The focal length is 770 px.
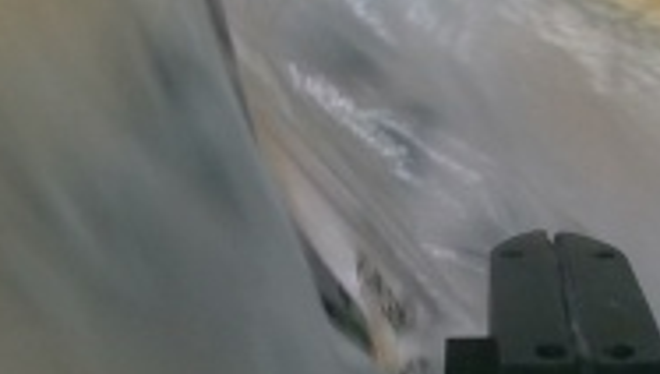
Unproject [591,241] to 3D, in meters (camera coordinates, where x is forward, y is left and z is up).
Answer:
(0.110, -0.039, -0.008)

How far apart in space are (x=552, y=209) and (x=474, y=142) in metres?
0.02

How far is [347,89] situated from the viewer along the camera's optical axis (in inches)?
6.89

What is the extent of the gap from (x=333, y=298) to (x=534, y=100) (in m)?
0.06

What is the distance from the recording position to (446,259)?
14.8 centimetres

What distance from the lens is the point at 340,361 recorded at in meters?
0.15

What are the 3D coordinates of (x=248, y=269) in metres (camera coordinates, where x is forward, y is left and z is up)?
(0.167, 0.016, -0.018)

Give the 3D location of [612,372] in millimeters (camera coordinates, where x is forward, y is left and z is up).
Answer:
(74, -29, -19)

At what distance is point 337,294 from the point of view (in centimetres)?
16.0

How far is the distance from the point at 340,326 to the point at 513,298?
71mm

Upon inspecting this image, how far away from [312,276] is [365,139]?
31 mm

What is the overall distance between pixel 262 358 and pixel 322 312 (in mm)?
15

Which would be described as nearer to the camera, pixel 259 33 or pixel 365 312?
pixel 365 312

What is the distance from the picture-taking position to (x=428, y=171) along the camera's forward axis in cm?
16.0

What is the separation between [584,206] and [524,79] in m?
0.03

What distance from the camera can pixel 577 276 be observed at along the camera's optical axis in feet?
0.31

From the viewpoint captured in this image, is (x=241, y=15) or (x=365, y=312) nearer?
(x=365, y=312)

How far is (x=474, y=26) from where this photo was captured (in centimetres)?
17.4

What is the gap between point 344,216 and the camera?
0.541 ft

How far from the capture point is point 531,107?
16.2 centimetres
